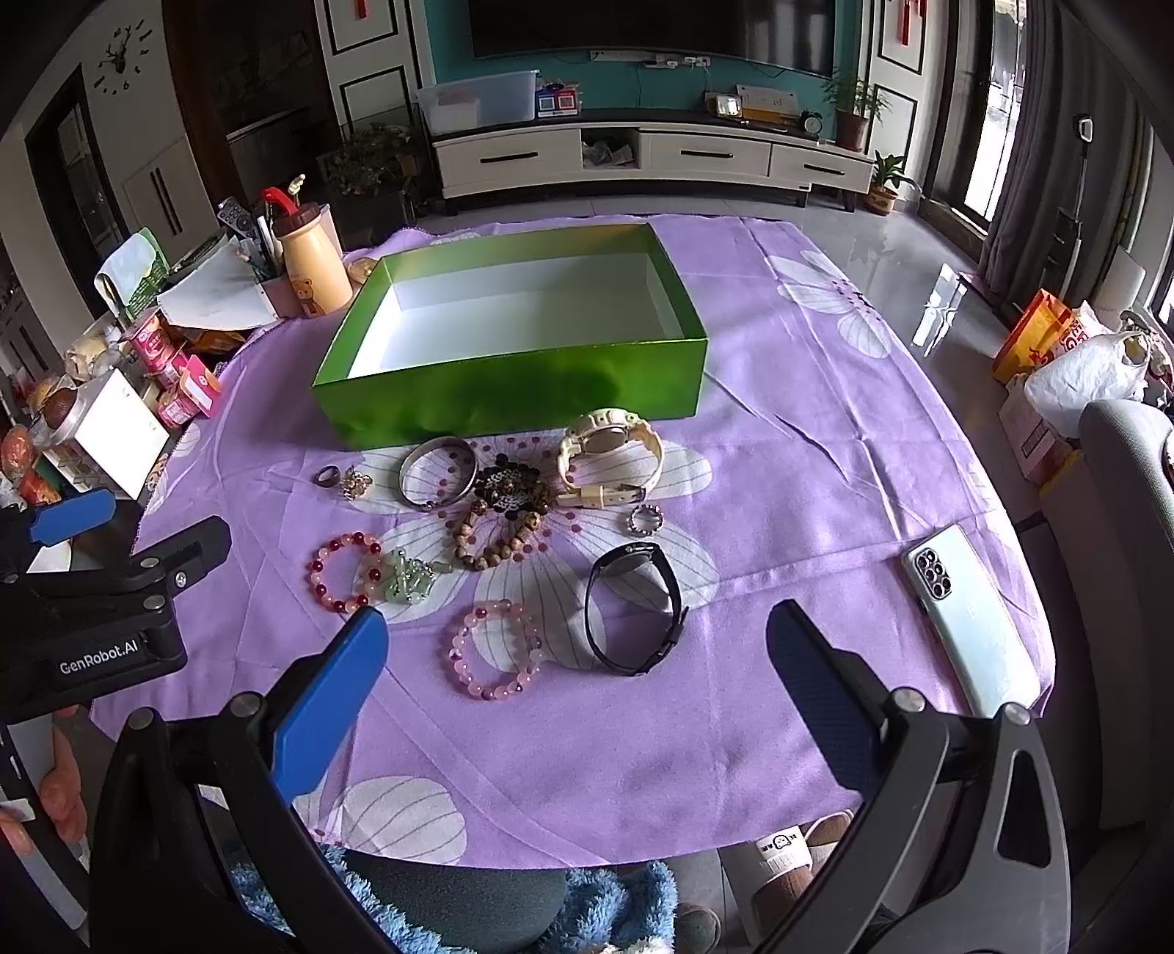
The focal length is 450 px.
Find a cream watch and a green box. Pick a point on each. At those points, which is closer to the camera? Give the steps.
Cream watch: pixel (605, 428), depth: about 28.5 cm
Green box: pixel (540, 329), depth: about 40.4 cm
Compare the depths: 28.5 < 40.4
Answer: cream watch
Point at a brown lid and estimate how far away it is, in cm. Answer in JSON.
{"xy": [307, 210], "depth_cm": 38.0}
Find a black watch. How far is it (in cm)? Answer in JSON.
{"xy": [625, 558], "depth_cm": 25.1}
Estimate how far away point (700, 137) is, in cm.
145.0
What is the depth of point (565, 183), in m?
1.651
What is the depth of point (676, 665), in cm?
22.8
